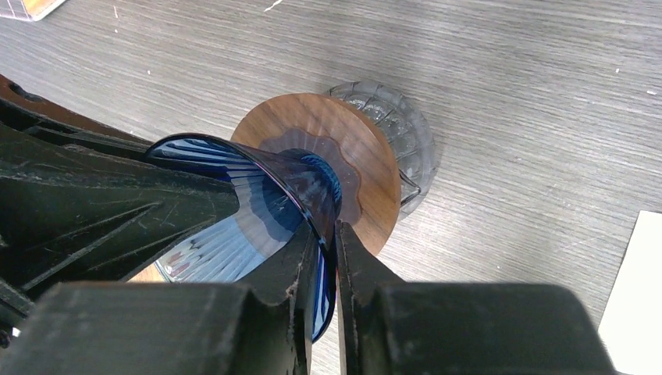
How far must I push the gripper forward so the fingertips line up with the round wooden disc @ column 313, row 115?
1.9 inches
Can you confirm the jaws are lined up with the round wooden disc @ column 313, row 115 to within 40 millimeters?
yes
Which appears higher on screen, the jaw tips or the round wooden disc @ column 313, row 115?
the round wooden disc @ column 313, row 115
